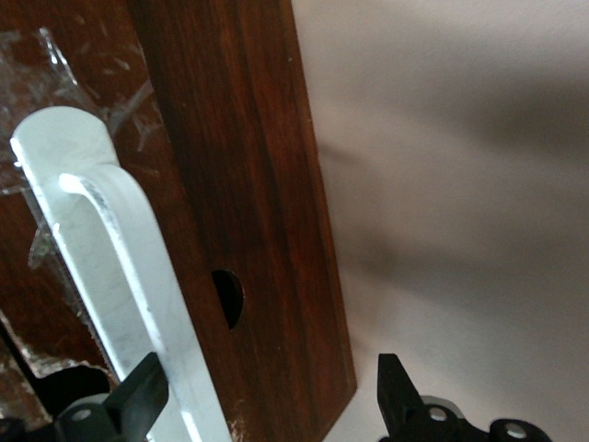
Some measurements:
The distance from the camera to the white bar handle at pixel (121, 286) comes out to 0.139 metres.
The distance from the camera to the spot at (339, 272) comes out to 0.297 metres.
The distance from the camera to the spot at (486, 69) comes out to 0.174 metres.
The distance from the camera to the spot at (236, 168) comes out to 0.199 metres.
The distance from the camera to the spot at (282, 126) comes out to 0.224 metres.
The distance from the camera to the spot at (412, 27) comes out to 0.186 metres.
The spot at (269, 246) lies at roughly 0.228 metres from the camera.
